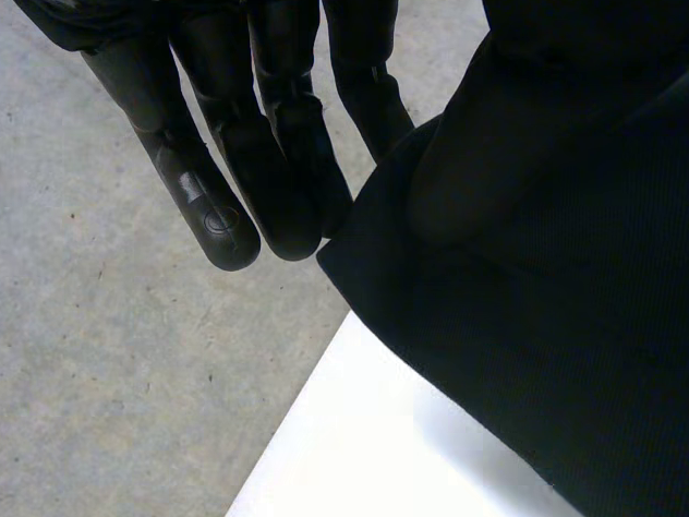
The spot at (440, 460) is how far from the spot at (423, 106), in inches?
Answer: Roughly 18.7in in a straight line.
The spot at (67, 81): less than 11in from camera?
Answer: nope
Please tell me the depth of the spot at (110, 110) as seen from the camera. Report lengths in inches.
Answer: That's 18.3in.
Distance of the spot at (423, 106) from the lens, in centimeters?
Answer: I'd say 58.3cm.
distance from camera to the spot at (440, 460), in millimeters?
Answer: The depth is 237mm.
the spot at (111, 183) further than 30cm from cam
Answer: yep
